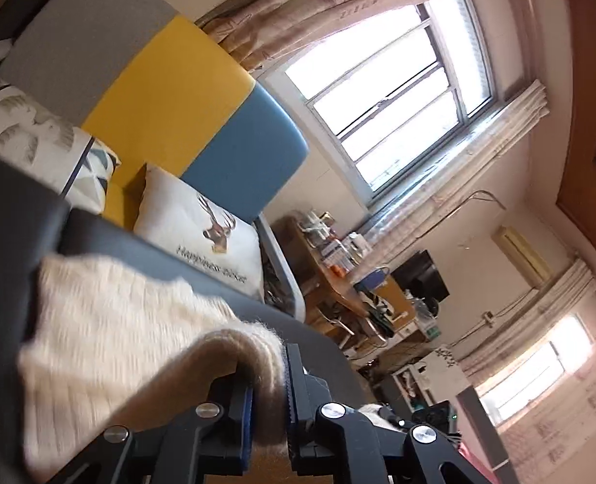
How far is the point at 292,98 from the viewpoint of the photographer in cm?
129.3

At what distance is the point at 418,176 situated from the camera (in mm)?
1877

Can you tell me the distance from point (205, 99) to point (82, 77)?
0.400 meters

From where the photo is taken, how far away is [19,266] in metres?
0.218

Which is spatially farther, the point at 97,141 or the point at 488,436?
the point at 488,436

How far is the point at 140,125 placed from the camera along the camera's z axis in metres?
0.771

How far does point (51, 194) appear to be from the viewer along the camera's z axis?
0.325 m

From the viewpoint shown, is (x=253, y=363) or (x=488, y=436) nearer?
(x=253, y=363)

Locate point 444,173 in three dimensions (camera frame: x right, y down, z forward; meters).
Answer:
(0.936, -0.449, 1.707)

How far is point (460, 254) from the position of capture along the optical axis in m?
2.962

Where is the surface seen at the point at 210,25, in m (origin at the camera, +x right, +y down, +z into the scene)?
(-0.284, -0.797, 0.840)

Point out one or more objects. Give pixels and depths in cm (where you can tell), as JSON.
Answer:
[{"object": "deer-print pillow", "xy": [204, 233], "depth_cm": 86.7}, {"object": "cream knitted sweater", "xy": [111, 334], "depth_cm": 25.4}, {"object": "cluttered desk", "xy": [355, 281]}]

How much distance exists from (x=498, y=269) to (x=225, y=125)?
319.1cm

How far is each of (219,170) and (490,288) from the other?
308.2cm

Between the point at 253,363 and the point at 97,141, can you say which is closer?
the point at 253,363

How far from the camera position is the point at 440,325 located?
291.3 centimetres

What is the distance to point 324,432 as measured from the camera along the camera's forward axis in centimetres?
7.0

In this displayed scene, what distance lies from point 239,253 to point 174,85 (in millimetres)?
592
